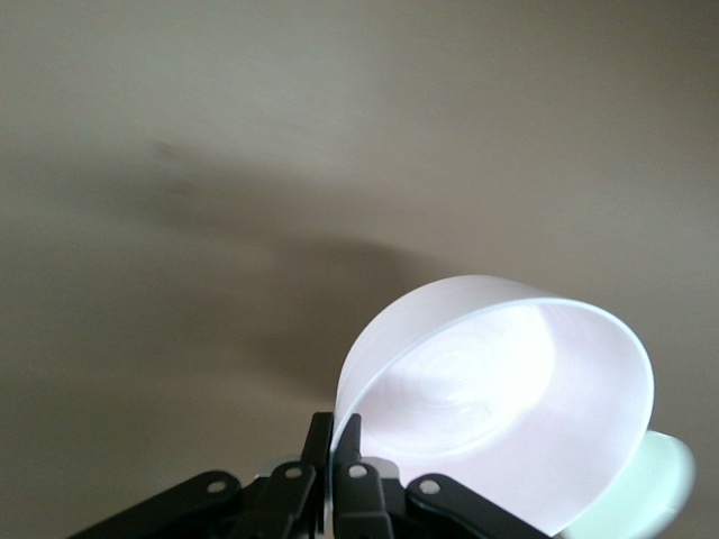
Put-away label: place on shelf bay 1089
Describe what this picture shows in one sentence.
A black gripper holds a tilted white cup or bowl by its rim in front of a plain beige-grey surface, with a pale green rounded object partly visible behind it.
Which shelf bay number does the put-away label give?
Bay 1089
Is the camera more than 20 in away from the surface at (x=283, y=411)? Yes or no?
No.
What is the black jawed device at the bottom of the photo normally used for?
Gripping and holding objects
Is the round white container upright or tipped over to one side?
It is tipped over to one side.
